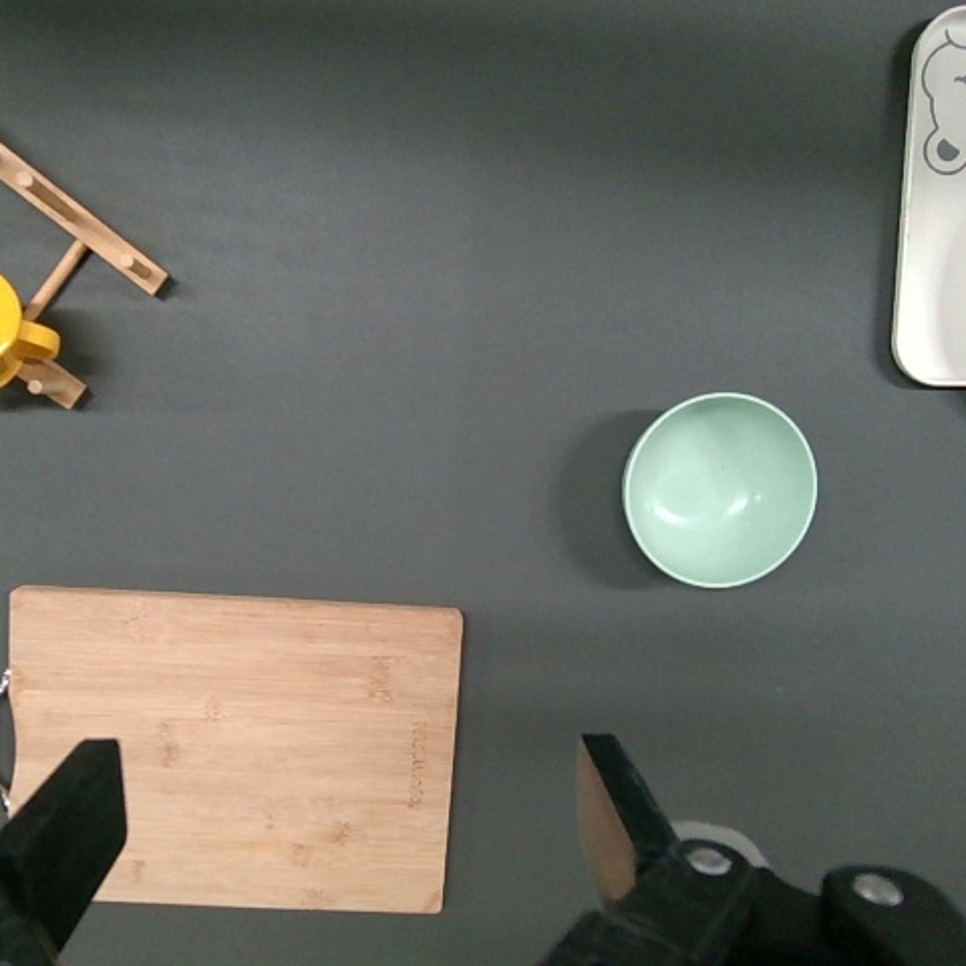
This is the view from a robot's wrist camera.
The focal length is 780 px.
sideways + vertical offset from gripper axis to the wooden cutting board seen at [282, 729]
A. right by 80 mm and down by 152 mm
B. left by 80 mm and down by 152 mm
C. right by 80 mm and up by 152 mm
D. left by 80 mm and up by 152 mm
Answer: B
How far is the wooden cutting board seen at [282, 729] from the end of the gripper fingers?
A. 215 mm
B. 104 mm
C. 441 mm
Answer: C
